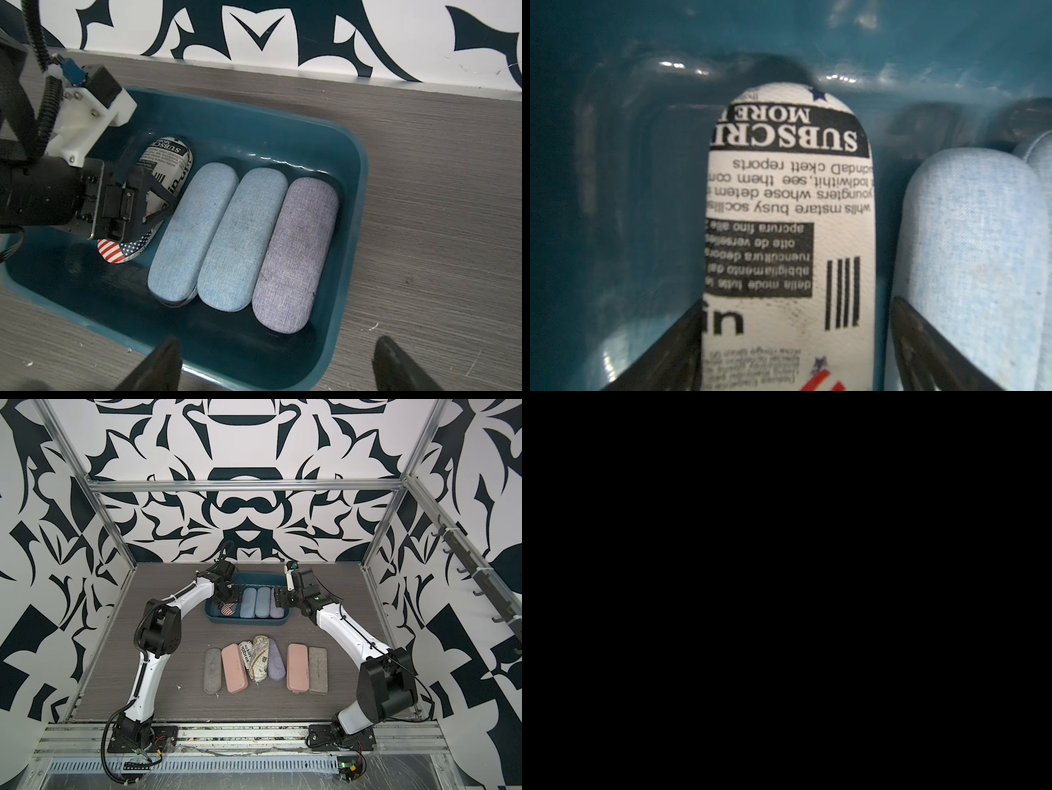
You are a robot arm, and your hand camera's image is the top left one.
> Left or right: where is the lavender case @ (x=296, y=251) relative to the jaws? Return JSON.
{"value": "right"}
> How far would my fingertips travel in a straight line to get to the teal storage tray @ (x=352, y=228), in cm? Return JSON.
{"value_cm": 14.8}
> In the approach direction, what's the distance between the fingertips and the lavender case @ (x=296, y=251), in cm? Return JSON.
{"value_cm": 14.0}
